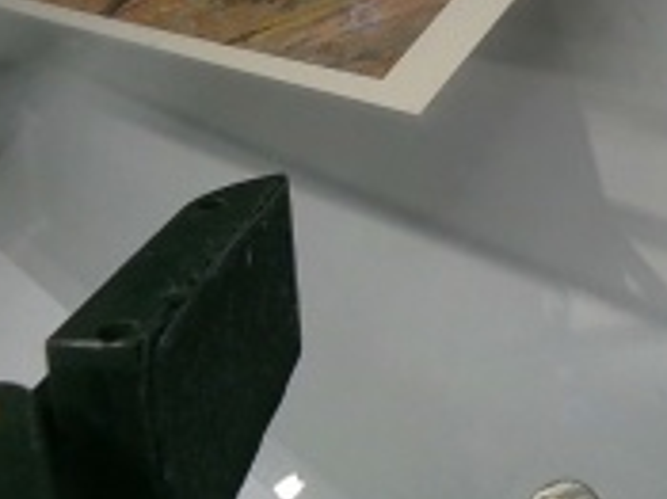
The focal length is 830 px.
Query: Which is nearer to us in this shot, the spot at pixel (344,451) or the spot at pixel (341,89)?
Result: The spot at pixel (341,89)
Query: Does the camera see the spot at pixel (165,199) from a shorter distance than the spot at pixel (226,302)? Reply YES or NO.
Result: NO
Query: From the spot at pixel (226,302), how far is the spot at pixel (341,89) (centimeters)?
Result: 7 centimetres
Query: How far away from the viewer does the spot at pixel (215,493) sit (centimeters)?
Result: 8 centimetres
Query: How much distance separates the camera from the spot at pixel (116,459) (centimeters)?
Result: 7 centimetres
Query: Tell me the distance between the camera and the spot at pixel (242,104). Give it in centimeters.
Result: 25 centimetres
